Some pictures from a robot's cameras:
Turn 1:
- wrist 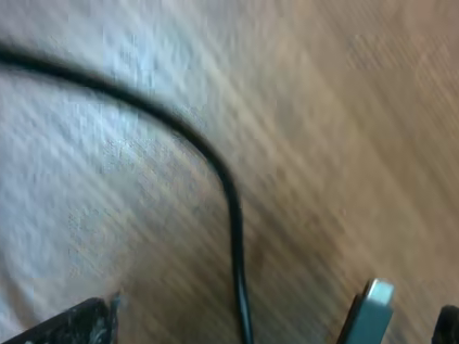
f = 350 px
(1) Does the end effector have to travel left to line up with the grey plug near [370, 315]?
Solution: no
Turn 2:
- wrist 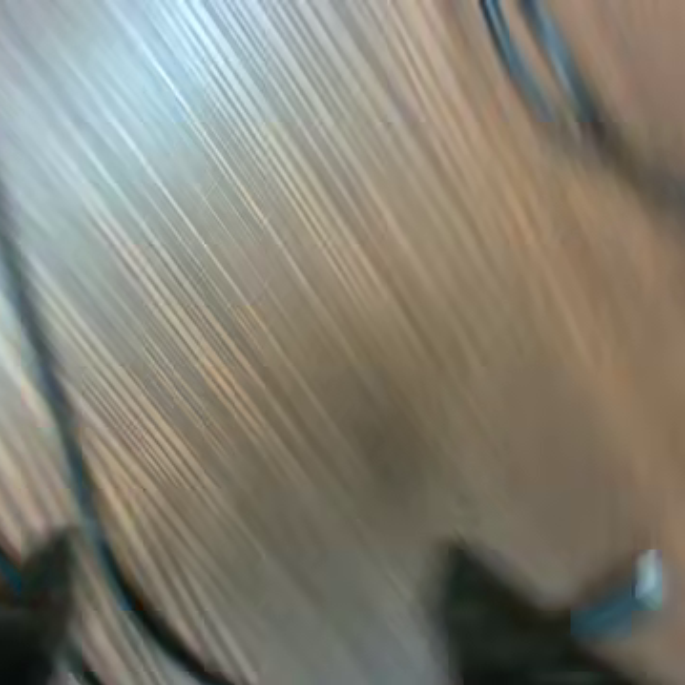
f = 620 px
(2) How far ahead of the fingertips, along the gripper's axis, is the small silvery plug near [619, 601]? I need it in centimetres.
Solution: 6.1 centimetres
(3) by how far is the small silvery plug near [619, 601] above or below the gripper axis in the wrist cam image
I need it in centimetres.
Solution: down: 7.8 centimetres
